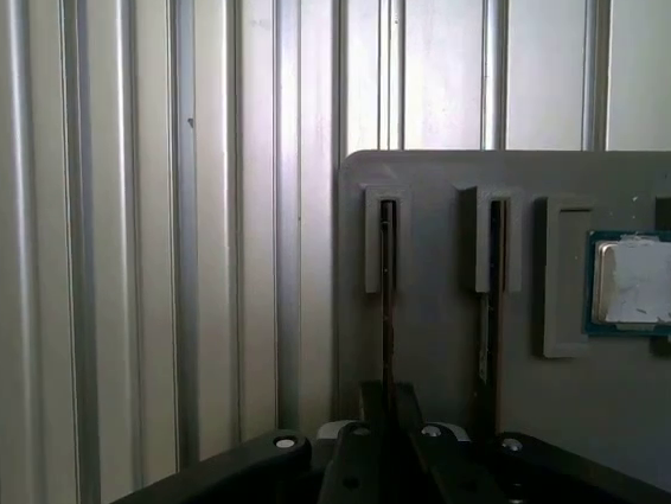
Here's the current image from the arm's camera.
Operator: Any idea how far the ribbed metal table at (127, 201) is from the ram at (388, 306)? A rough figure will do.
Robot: about 11 centimeters
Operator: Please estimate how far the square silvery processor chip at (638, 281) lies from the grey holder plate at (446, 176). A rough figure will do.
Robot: about 8 centimeters
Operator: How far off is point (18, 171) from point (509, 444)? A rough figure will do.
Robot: about 19 centimeters
